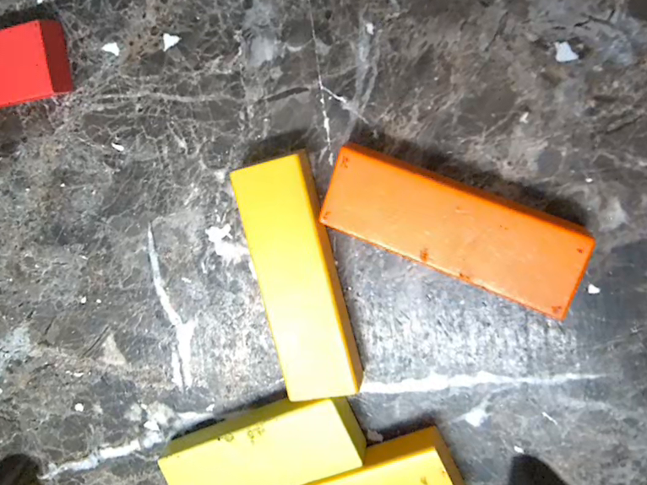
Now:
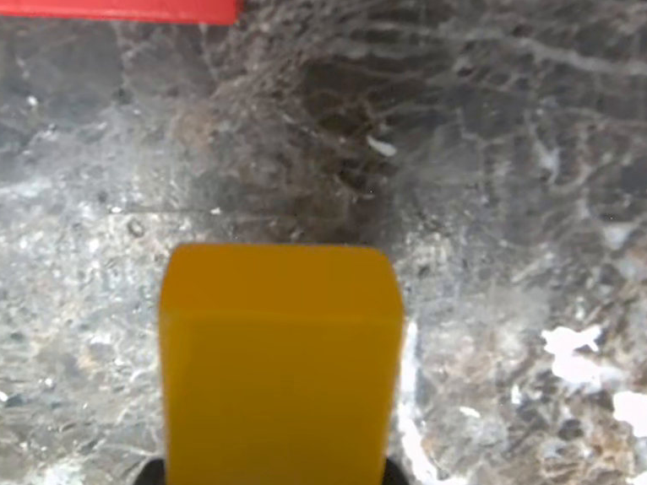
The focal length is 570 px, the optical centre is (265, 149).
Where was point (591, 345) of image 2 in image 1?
[228, 235]
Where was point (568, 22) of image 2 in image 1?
[172, 83]
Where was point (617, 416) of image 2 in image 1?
[253, 276]
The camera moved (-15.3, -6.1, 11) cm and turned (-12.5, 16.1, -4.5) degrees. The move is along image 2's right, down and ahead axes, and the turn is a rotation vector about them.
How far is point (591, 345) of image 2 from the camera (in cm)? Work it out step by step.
Same point in image 1: (228, 235)
Lens distortion: small, but non-square pixels can throw off triangulation
Depth by eye: about 12.1 cm
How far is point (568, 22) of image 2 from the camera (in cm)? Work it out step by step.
Same point in image 1: (172, 83)
Lens distortion: small, but non-square pixels can throw off triangulation
Depth by eye: about 10.0 cm
